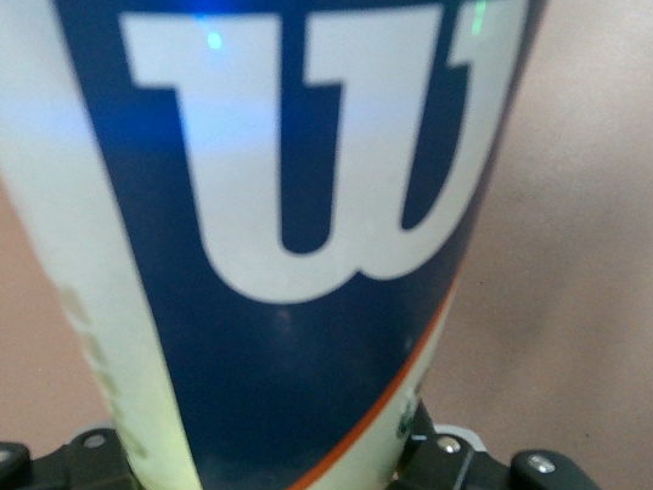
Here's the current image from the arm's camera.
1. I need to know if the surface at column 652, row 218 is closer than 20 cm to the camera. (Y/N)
N.
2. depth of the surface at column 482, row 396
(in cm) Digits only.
22.8
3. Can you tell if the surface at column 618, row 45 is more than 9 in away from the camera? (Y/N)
Y.
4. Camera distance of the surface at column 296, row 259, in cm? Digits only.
6.0
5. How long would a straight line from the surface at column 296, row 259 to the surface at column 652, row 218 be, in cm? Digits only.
33.6
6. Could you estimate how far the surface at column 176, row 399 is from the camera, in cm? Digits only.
7.4
